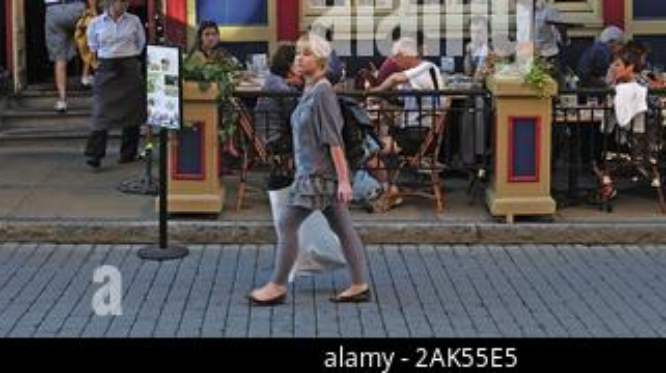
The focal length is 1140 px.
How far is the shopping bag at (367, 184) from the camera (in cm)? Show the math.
Edges: (366, 170), (366, 203)
Actual size ≈ 25.2 cm
Size in the image = 203 - 170 = 33 px
Depth = focal length * actual size / size in the image = 1140 * 25.2 / 33 = 870.5 cm
